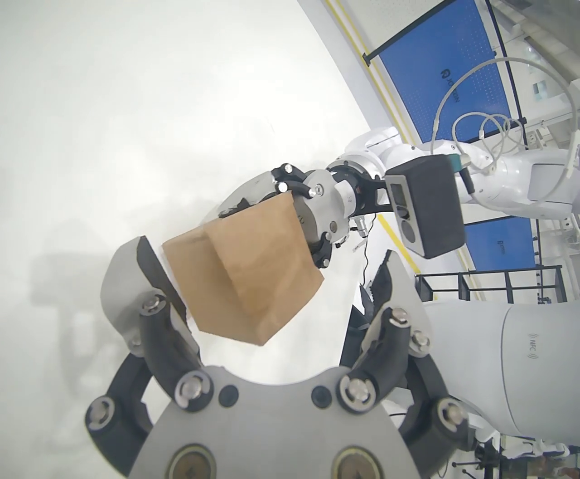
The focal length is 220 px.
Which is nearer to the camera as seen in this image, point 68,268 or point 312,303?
point 68,268

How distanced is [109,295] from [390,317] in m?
0.103

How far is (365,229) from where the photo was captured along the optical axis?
0.280 meters

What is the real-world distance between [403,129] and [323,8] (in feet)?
5.205

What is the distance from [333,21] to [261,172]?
2.864 metres

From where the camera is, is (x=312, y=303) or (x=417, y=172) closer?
(x=417, y=172)

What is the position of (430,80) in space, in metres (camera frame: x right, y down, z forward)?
(1.667, -1.769, 2.208)

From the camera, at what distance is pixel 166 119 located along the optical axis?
211mm

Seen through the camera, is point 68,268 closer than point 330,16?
Yes

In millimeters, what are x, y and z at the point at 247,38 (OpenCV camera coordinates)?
(-45, -305, 306)

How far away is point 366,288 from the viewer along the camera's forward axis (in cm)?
155.8

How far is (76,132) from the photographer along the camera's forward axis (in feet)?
0.526

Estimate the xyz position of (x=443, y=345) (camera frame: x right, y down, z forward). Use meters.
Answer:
(0.311, 0.191, 0.387)

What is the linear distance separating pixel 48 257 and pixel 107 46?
195 mm

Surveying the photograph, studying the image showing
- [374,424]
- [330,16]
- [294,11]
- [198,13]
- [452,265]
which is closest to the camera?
[374,424]

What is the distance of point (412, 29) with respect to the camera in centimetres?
194.5

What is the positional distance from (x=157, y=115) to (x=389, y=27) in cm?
302.0

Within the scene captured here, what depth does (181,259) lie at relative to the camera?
14.5cm

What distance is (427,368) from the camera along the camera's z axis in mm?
73

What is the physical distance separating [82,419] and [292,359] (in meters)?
0.215

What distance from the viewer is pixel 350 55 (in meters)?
2.189

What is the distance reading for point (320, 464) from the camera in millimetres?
45

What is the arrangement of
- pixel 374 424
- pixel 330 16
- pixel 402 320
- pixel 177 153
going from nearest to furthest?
pixel 374 424 < pixel 402 320 < pixel 177 153 < pixel 330 16
